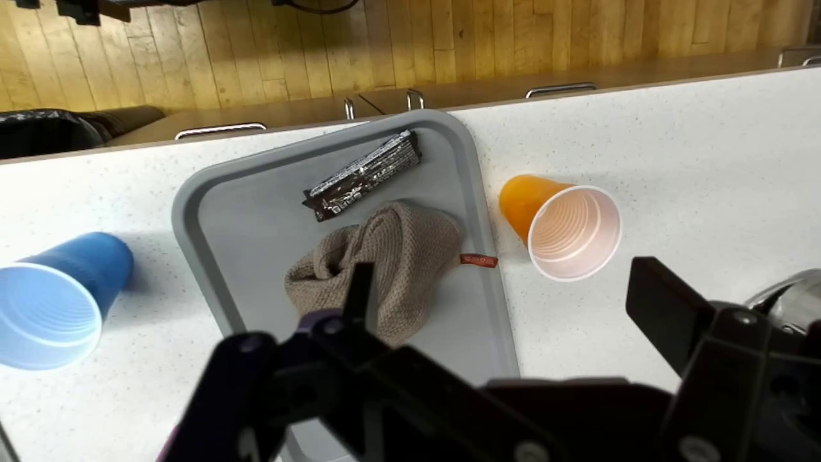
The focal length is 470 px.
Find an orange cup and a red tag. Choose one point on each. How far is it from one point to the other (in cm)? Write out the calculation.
Orange cup: at (562, 215), depth ~ 48.3 cm
Red tag: at (471, 258), depth ~ 52.5 cm
Difference in the image plane ~ 10.1 cm
Depth difference = 52.5 - 48.3 = 4.2 cm
Distance = sqrt(difference in the image plane**2 + depth difference**2) = sqrt(10.1**2 + 4.2**2) = 10.9 cm
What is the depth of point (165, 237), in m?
0.46
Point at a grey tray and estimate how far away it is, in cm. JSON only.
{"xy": [246, 226], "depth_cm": 47.0}
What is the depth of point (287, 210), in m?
0.47
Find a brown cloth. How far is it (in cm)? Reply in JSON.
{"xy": [406, 239], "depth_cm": 43.8}
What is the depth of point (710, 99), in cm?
53.4
